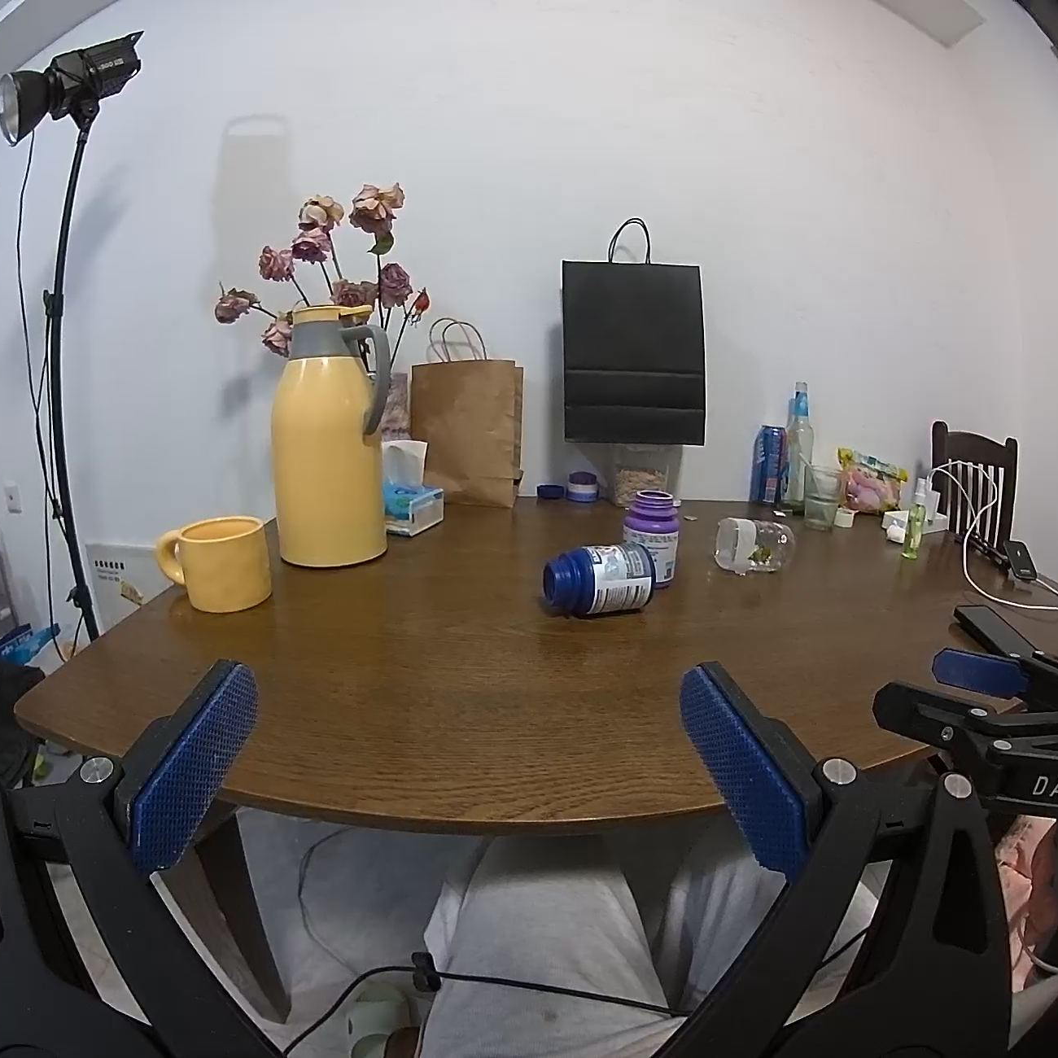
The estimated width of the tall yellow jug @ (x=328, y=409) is thirteen centimetres.
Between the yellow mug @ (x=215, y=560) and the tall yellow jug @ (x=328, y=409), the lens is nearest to the yellow mug.
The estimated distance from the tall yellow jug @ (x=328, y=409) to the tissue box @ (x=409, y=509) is twenty-one centimetres.
